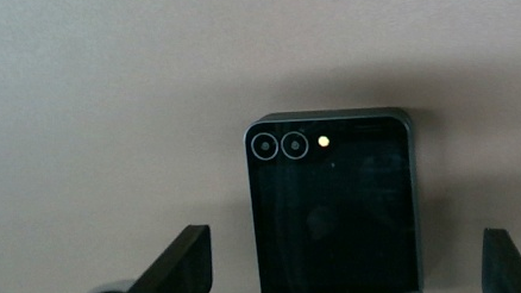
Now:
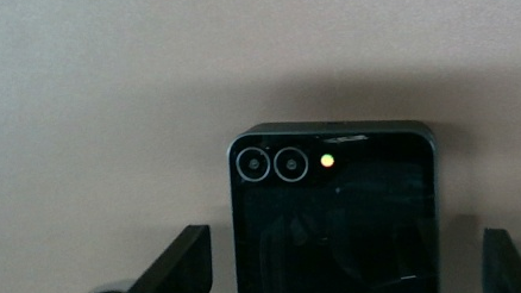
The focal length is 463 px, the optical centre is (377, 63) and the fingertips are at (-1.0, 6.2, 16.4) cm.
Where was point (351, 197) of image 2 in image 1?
[343, 170]
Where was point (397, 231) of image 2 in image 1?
[382, 196]
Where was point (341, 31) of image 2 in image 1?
[332, 36]
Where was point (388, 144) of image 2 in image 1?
[371, 127]
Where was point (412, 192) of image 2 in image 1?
[391, 164]
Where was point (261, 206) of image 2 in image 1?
[272, 180]
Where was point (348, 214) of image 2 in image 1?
[341, 184]
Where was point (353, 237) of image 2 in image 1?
[346, 203]
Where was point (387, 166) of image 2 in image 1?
[371, 144]
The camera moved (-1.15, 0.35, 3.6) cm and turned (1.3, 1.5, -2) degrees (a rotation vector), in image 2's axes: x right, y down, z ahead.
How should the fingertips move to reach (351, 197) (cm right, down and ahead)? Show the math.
Match in image 1: (343, 170)
Lens distortion: small
Corrected for the turn = (343, 170) rotated by (-1.3, -1.5, 2) degrees = (327, 180)
Shift in x = 327 - 351 = -24 px
Pixels from centre = 327 - 377 = -50 px
Depth = (focal length * move right - pixels from centre * move ahead) / shift = (463 * (-1.15) - (-50) * 3.6) / (-24) = (-532.45 - (-180)) / (-24) = -352.45 / (-24) = 14.7 cm
Right of the camera = (x - centre x) * depth / focal length = (351 - 377) * 14.7 / 463 = -0.8 cm
Down from the camera = (y - centre y) * depth / focal length = (197 - 63) * 14.7 / 463 = 4.3 cm
From the fingertips = (right, down, depth) - fingertips = (-0.8, 4.3, 14.7) - (-1.0, 6.2, 16.4) = (0.2, -1.9, -1.7) cm
If I closed now, would that point be between the fingertips? no
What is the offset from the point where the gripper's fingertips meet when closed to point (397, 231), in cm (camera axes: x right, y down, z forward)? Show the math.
Match in image 1: (382, 196)
Lens distortion: small
Corrected for the turn = (382, 196) rotated by (-1.3, -1.5, 2) degrees = (365, 207)
Shift in x = 365 - 397 = -32 px
Pixels from centre = 365 - 377 = -12 px
Depth = (focal length * move right - pixels from centre * move ahead) / shift = (463 * (-1.15) - (-12) * 3.6) / (-32) = (-532.45 - (-43.2)) / (-32) = -489.25 / (-32) = 15.3 cm
Right of the camera = (x - centre x) * depth / focal length = (397 - 377) * 15.3 / 463 = 0.7 cm
Down from the camera = (y - centre y) * depth / focal length = (231 - 63) * 15.3 / 463 = 5.6 cm
From the fingertips = (right, down, depth) - fingertips = (0.7, 5.6, 15.3) - (-1.0, 6.2, 16.4) = (1.7, -0.6, -1.1) cm
If I closed now, would that point be between the fingertips? yes
